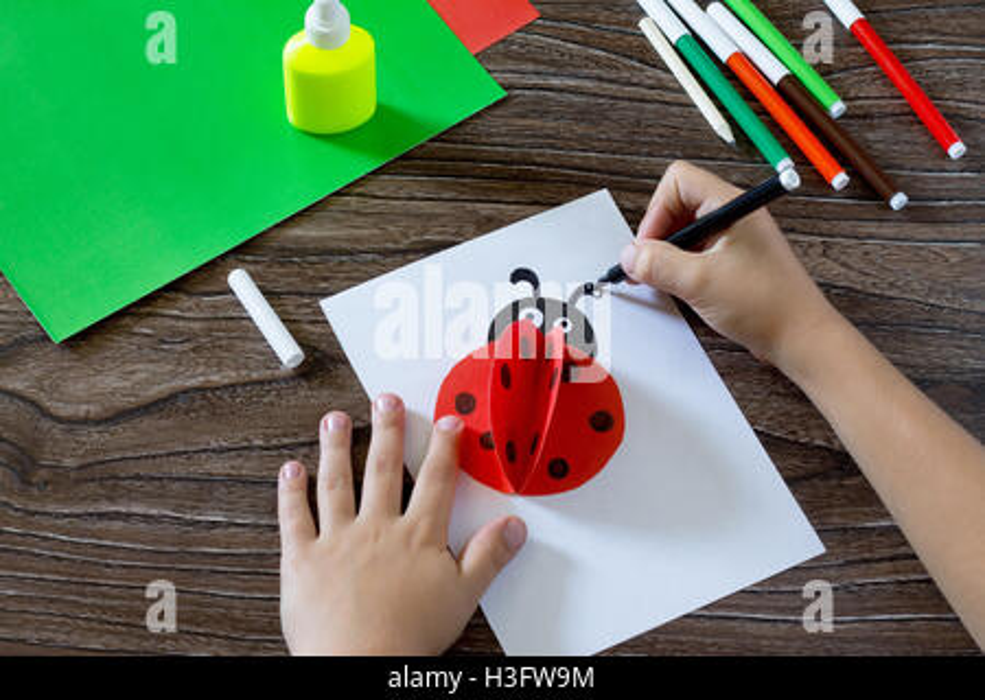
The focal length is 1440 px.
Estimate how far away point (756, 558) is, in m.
0.68
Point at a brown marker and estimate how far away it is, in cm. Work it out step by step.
Location: (841, 141)
Opposite edges: (782, 79), (902, 206)
Size in pixels = sqrt((902 - 782)**2 + (206 - 79)**2) = 175 px
Actual size ~ 9.1 cm
Depth = focal length * actual size / size in pixels = 1440 * 9.1 / 175 = 74.9 cm
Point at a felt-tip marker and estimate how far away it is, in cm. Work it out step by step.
Location: (716, 222)
Opposite edges: (585, 292), (797, 176)
Size in pixels = sqrt((797 - 585)**2 + (292 - 176)**2) = 242 px
Actual size ~ 11.3 cm
Depth = focal length * actual size / size in pixels = 1440 * 11.3 / 242 = 67.2 cm
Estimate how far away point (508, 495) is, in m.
0.68
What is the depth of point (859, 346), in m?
0.70
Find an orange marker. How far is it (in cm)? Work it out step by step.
Location: (789, 121)
Opposite edges: (732, 55), (843, 187)
Size in pixels = sqrt((843 - 732)**2 + (187 - 55)**2) = 172 px
Actual size ~ 9.0 cm
Depth = focal length * actual size / size in pixels = 1440 * 9.0 / 172 = 75.3 cm
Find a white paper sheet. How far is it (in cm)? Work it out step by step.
Location: (651, 484)
Opposite edges: (449, 252), (712, 598)
Size in pixels = sqrt((712 - 449)**2 + (598 - 252)**2) = 435 px
Actual size ~ 20.7 cm
Depth = focal length * actual size / size in pixels = 1440 * 20.7 / 435 = 68.5 cm
